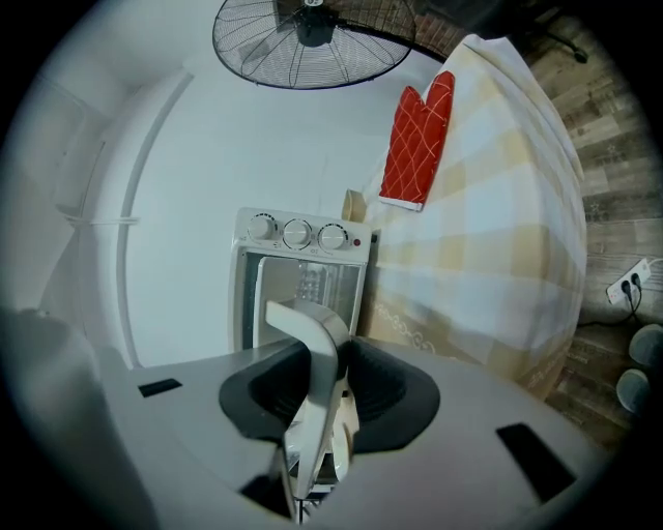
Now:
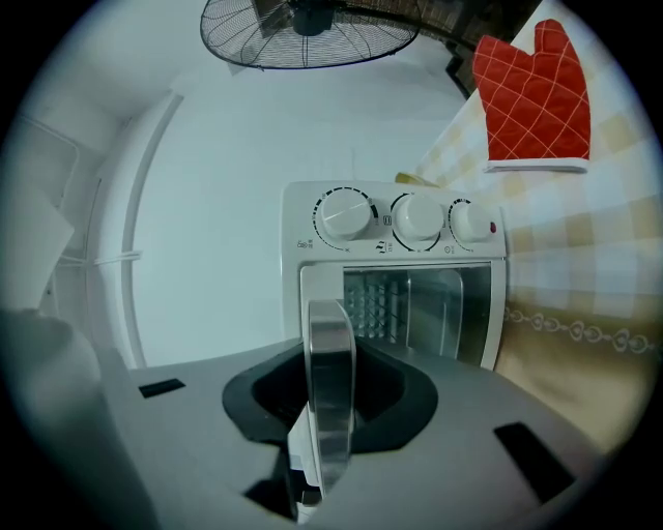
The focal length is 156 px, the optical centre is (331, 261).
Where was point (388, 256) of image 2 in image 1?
[278, 249]
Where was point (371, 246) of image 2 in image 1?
[271, 243]
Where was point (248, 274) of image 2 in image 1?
[225, 249]
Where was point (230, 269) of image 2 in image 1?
[212, 243]
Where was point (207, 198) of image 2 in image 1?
[202, 182]
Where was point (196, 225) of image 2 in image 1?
[189, 203]
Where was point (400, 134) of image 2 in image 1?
[372, 149]
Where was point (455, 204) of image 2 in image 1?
[326, 226]
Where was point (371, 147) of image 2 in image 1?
[342, 159]
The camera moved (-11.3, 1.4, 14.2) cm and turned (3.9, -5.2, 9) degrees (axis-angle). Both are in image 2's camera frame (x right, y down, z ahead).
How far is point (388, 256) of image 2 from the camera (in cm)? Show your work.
In image 1: (278, 249)
Lens distortion: small
With the camera's turn undone = (278, 249) rotated by (-3.9, 5.2, -9) degrees = (293, 267)
Parallax in x = 293 - 388 = -95 px
Pixels from centre = 293 - 331 = -38 px
Depth = (focal length · move right - pixels from centre · move ahead) / parallax = (156 · (-11.3) - (-38) · 14.2) / (-95) = (-1762.8 - (-539.6)) / (-95) = -1223.2 / (-95) = 12.9 cm
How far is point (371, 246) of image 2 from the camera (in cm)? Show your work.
In image 1: (271, 243)
Lens distortion: small
With the camera's turn undone = (271, 243) rotated by (-3.9, 5.2, -9) degrees = (286, 262)
Parallax in x = 286 - 371 = -85 px
Pixels from centre = 286 - 331 = -45 px
Depth = (focal length · move right - pixels from centre · move ahead) / parallax = (156 · (-11.3) - (-45) · 14.2) / (-85) = (-1762.8 - (-639)) / (-85) = -1123.8 / (-85) = 13.2 cm
